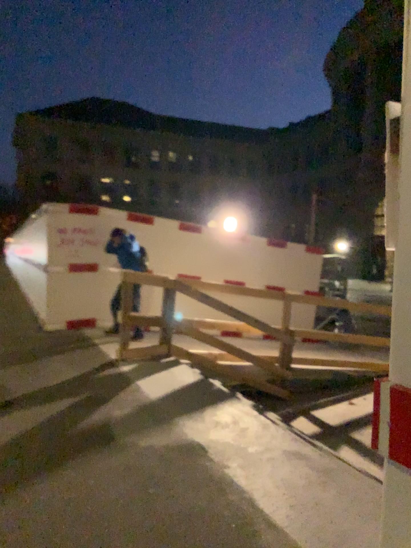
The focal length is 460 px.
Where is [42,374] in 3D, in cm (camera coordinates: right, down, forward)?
(-164, 108, 467)

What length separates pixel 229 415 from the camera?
12.0 ft

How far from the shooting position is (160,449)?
3.08 metres

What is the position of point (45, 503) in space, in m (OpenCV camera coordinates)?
(-0.86, 1.26, 2.47)

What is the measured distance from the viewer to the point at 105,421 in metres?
3.55

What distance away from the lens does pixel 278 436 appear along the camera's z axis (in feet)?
10.8

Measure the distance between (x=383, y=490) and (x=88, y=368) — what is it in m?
4.37

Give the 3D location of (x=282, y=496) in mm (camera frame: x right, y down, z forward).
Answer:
(425, 1246, 2510)

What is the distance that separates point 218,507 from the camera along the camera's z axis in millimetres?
2402

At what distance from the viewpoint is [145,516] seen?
2.33 m

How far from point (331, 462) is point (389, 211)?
7.90ft

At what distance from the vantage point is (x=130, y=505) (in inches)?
95.7

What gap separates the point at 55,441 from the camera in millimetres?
3217

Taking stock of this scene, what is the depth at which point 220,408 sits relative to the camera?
380 cm
